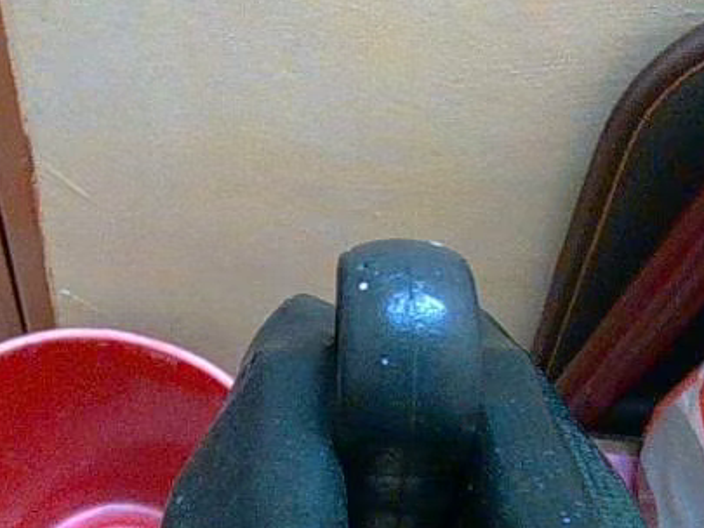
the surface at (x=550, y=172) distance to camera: 58.6 centimeters
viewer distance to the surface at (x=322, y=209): 60.7 centimeters
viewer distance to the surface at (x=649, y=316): 52.4 centimeters
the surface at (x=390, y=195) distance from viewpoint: 59.8 centimeters
